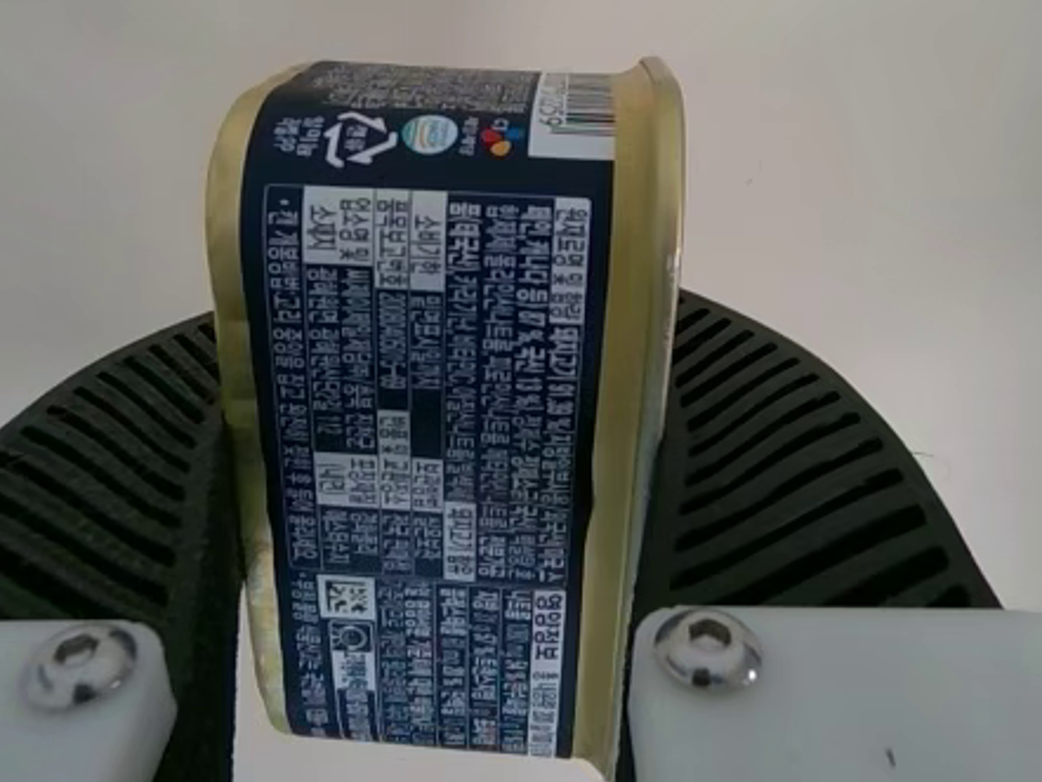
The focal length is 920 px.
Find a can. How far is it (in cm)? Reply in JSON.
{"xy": [449, 241], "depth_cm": 9.3}
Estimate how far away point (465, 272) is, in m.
0.09
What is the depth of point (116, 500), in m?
0.09
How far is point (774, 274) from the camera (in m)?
0.26
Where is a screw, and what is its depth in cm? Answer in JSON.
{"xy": [81, 665], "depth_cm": 6.6}
